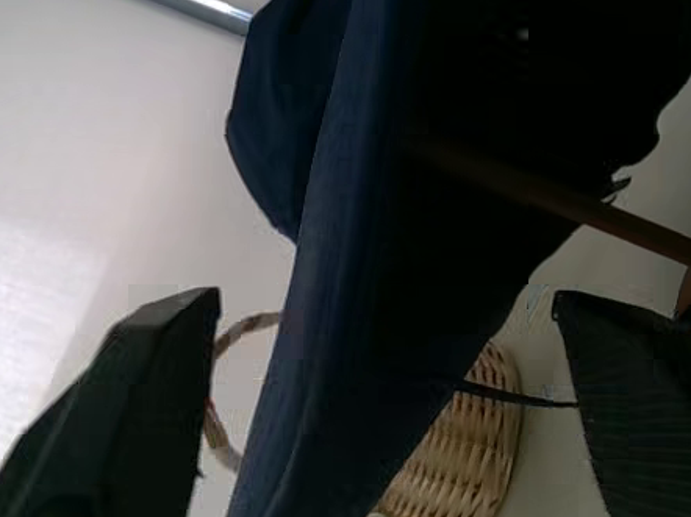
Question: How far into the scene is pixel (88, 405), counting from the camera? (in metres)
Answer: 0.066 metres.

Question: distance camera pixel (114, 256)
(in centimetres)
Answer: Maybe 84.0 centimetres.

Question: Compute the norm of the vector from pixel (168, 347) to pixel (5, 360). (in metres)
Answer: About 0.819 metres, straight-line.

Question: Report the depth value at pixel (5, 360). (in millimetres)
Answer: Maybe 774 millimetres.

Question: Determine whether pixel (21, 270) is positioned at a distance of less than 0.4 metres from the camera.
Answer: nope

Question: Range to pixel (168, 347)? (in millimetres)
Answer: I'd say 77 millimetres.

